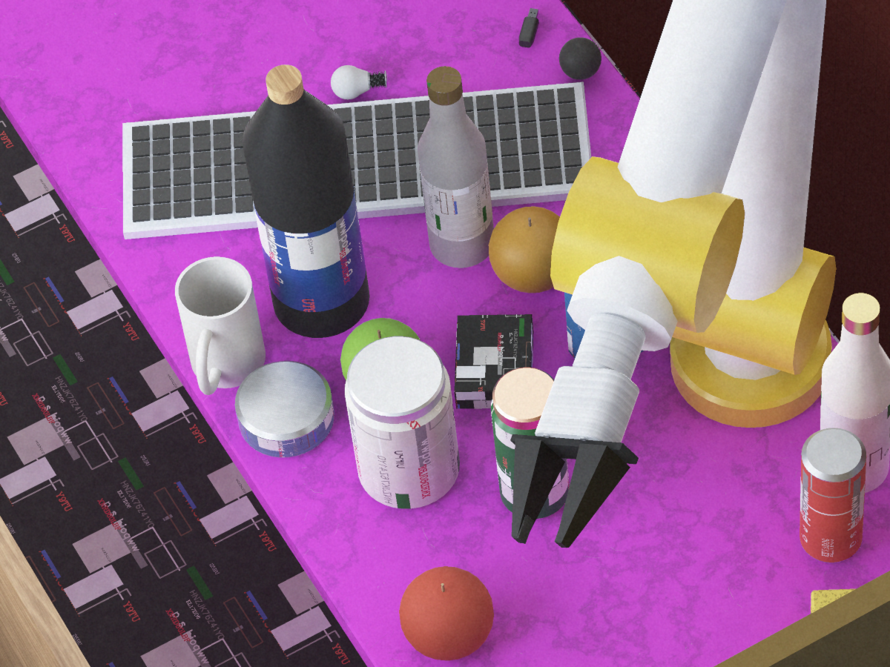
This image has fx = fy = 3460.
Operator: Please estimate how far the ball near (580, 58) lies from point (201, 99). Use cm.
Robot: approx 36 centimeters
Operator: please estimate depth for the ball near (580, 58)
Use cm.
Robot: Depth: 323 centimeters.
Operator: Give the depth of the bottle near (454, 176) relative to the camera. Use cm.
Robot: 303 centimeters, roughly.
Operator: What depth does the camera see point (485, 440) at? Use cm.
Robot: Looks like 303 centimeters.
Operator: In terms of distance to the camera, which is greater: point (871, 637) or the plug near (529, 29)?
Robot: The plug near (529, 29) is the farther one.
Operator: Depth estimate for point (492, 81), please. Use cm.
Robot: 326 centimeters, roughly.
Operator: Looking at this photo, what's the depth of point (879, 448)? Use cm.
Robot: Depth: 292 centimeters.
Operator: what is distance of point (220, 387) to the camera
Use cm.
Robot: About 308 centimeters from the camera.
